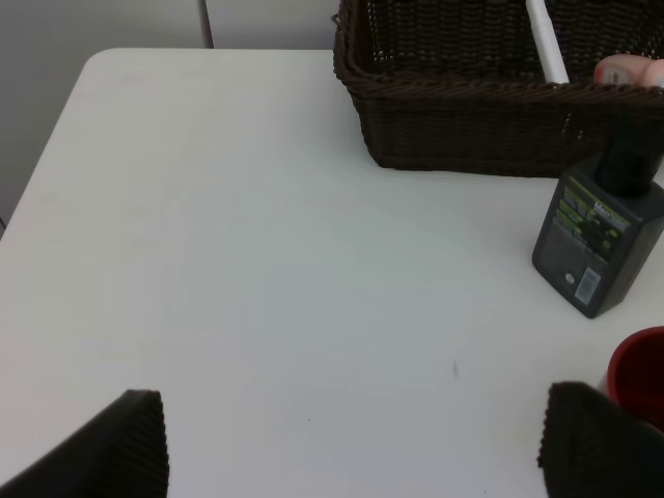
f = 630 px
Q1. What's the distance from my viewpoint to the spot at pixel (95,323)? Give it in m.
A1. 0.434 m

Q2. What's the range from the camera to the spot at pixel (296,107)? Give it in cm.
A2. 58.9 cm

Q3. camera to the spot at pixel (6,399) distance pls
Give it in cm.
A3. 39.6 cm

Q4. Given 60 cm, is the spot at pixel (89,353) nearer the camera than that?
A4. yes

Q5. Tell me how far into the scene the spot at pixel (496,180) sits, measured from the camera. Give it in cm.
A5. 52.4 cm

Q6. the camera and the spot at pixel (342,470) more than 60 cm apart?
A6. no

